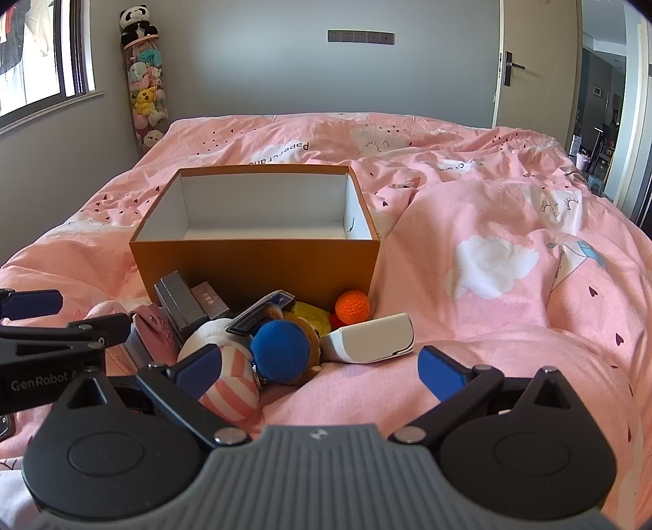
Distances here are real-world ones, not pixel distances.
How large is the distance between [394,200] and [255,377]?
1.375 feet

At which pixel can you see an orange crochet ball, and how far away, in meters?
(352, 306), 0.356 meters

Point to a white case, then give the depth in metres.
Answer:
(371, 338), 0.231 metres

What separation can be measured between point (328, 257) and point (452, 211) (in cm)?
21.0

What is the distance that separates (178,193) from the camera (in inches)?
18.68

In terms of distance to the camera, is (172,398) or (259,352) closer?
(172,398)

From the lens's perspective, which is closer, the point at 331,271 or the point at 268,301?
the point at 268,301

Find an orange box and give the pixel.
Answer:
(256, 261)

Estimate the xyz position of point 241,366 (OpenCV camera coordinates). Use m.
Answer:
(-0.060, 0.076, 0.239)

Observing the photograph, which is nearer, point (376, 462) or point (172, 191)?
point (376, 462)

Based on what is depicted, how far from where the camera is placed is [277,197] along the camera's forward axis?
0.533 m

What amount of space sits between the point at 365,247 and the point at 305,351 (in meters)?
0.145

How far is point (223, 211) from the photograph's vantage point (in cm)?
55.2

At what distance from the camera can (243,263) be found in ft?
1.154

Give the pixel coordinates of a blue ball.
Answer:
[281,350]

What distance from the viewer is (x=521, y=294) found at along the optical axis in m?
0.278

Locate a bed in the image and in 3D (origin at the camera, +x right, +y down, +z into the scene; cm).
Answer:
(509,212), at (29.8, -9.4, 40.4)

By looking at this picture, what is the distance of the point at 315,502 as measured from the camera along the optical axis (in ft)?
0.130

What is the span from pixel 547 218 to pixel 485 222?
17.2 cm

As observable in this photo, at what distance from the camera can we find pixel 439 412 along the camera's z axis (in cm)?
6.5

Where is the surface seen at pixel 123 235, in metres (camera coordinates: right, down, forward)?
(-0.336, -0.067, 0.462)

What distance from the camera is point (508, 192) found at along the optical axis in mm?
436
